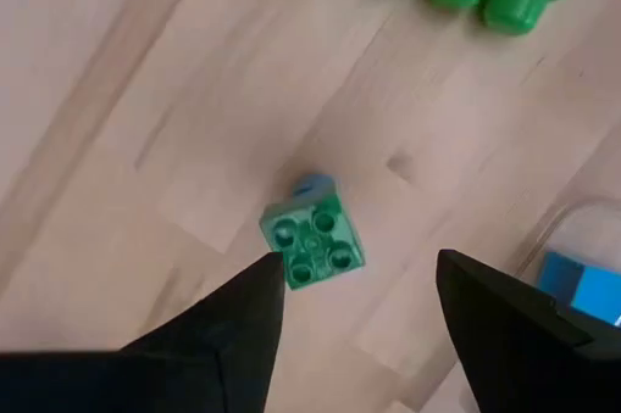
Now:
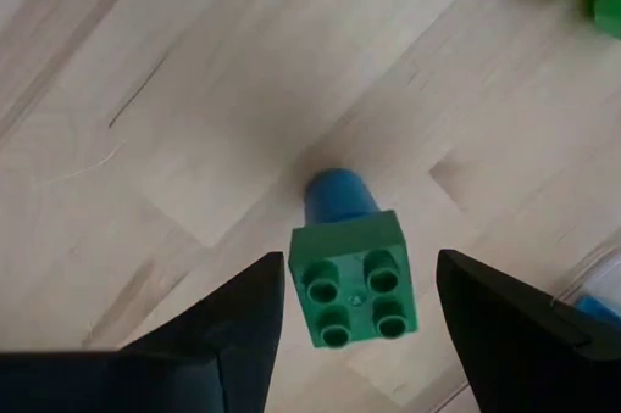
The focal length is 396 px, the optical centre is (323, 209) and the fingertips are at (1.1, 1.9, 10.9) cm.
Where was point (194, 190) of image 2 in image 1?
[204, 206]
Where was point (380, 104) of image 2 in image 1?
[337, 116]
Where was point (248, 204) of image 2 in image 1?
[247, 209]
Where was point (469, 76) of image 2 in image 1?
[402, 83]
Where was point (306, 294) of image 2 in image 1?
[273, 241]
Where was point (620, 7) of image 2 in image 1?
[500, 13]
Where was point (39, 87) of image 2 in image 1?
[84, 148]
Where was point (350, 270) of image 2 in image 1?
[302, 219]
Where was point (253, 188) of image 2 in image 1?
[249, 195]
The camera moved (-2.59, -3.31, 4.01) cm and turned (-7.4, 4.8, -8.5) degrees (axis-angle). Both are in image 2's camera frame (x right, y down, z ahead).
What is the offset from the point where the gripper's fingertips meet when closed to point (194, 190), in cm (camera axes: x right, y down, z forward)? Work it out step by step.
In image 1: (204, 206)
Lens distortion: small
Without the rotation = (204, 206) rotated by (7.4, -4.8, 8.5) degrees = (171, 133)
Disparity in y = 133 - 190 = -57 px
Pixels from centre = 133 - 209 = -76 px
Depth = (focal length × move down - pixels from centre × move ahead) / disparity = (396 × (-3.31) - (-76) × 4.01) / (-57) = (-1310.76 - (-304.76)) / (-57) = -1006 / (-57) = 17.6 cm
Right of the camera = (x - centre x) × depth / focal length = (194 - 323) × 17.6 / 396 = -5.7 cm
Down from the camera = (y - centre y) × depth / focal length = (190 - 209) × 17.6 / 396 = -0.8 cm
Offset = (right, down, depth) - fingertips = (-5.7, -0.8, 17.6) - (1.1, 1.9, 10.9) = (-6.8, -2.7, 6.7) cm
Between the fingers? no
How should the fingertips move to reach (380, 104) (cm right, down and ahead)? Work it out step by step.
In image 1: (337, 116)
Lens distortion: small
Without the rotation = (337, 116) rotated by (7.4, -4.8, 8.5) degrees = (322, 61)
Disparity in x = 322 - 380 = -58 px
Pixels from centre = 322 - 323 = -1 px
Depth = (focal length × move right - pixels from centre × move ahead) / disparity = (396 × (-2.59) - (-1) × 4.01) / (-58) = (-1025.64 - (-4.01)) / (-58) = -1021.63 / (-58) = 17.6 cm
Right of the camera = (x - centre x) × depth / focal length = (380 - 323) × 17.6 / 396 = 2.5 cm
Down from the camera = (y - centre y) × depth / focal length = (104 - 209) × 17.6 / 396 = -4.7 cm
Offset = (right, down, depth) - fingertips = (2.5, -4.7, 17.6) - (1.1, 1.9, 10.9) = (1.4, -6.6, 6.7) cm
Between the fingers? no
